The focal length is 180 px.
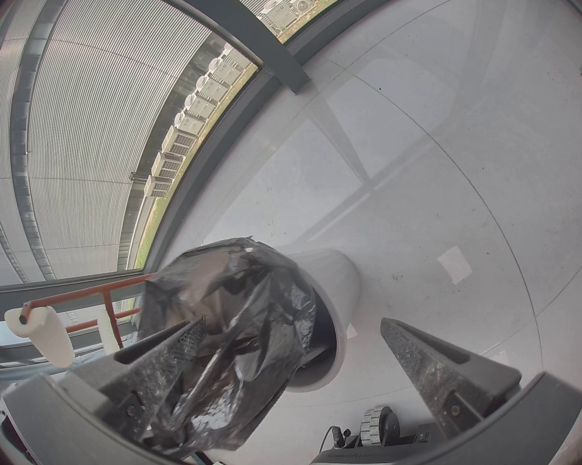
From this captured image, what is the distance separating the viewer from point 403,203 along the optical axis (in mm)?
344

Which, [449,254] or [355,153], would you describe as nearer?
[449,254]

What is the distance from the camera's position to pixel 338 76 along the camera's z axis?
0.40 m

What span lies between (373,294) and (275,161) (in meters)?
0.44

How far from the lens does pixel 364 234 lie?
0.39 m

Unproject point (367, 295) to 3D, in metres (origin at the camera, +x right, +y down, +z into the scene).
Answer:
(0.176, 0.145, 0.391)

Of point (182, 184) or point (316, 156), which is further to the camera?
point (182, 184)

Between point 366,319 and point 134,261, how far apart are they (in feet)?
4.39

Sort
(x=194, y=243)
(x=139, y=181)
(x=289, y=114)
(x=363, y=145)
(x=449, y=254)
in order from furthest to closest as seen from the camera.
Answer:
(x=194, y=243) > (x=139, y=181) > (x=289, y=114) > (x=363, y=145) > (x=449, y=254)

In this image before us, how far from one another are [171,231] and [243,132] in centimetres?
59.6

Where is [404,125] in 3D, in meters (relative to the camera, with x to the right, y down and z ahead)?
(0.250, -0.237, 0.327)

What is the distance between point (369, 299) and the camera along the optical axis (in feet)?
1.27

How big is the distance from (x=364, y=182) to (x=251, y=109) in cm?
43.3

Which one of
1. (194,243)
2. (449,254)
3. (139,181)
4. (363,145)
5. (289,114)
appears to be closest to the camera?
(449,254)

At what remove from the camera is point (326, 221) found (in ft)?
1.44

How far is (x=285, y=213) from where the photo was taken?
1.632ft

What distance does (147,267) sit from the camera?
1.01 meters

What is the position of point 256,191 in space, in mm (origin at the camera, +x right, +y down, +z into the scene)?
(-105, -124, 549)

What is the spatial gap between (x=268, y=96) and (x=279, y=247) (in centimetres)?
47.9

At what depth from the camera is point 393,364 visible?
352mm

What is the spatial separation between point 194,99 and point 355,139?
50.8cm

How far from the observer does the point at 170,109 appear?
0.45 m

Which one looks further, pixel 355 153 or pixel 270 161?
pixel 270 161
